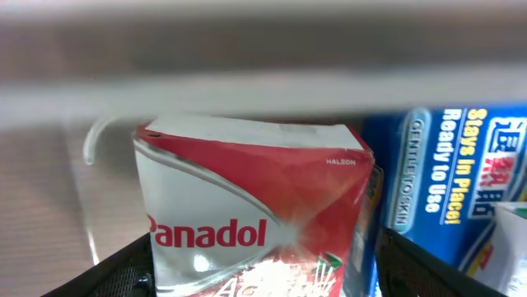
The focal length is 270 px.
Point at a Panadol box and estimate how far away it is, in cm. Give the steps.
Location: (247, 206)
Opposite edges: (146, 206), (361, 206)
Size in the image = 361 − 146 = 215 px
Real size ≈ 6.2 cm
Depth = focal length × real size / size in the image = 270 × 6.2 / 215 = 7.8 cm
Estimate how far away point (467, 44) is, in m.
0.112
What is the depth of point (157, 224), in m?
0.074
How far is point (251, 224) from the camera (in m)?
0.077
